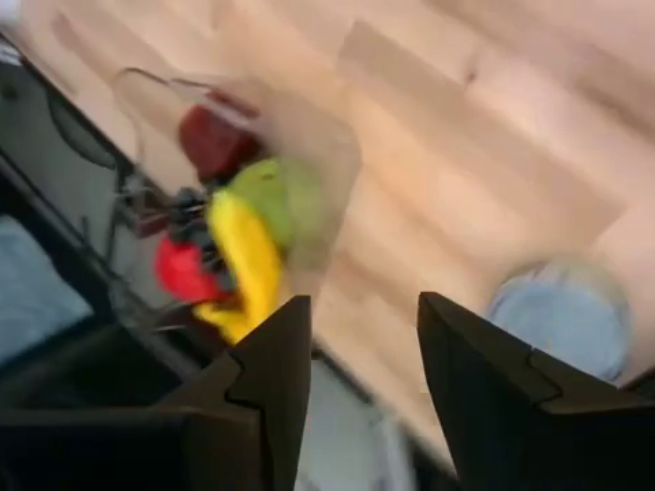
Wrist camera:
- camera to point (x=329, y=45) longer than camera to point (x=25, y=326)? (yes/no)
- No
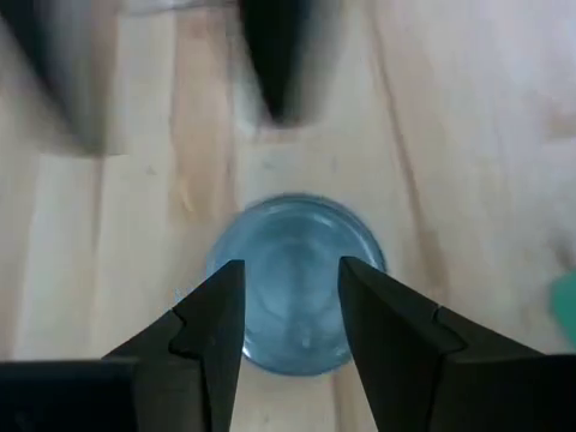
- camera to point (x=229, y=281) longer than camera to point (x=47, y=317)? (yes/no)
- No
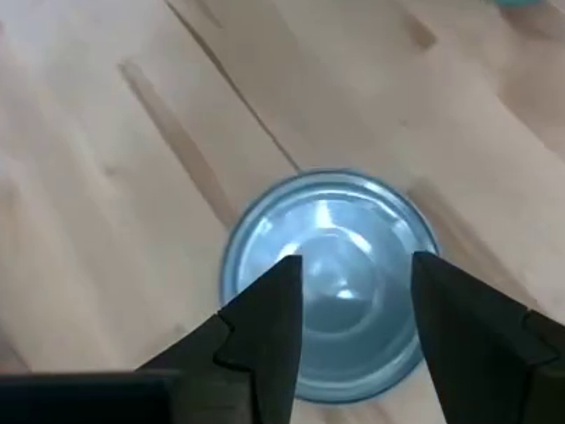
- camera to point (x=418, y=95) longer than camera to point (x=46, y=272)? (yes/no)
- No
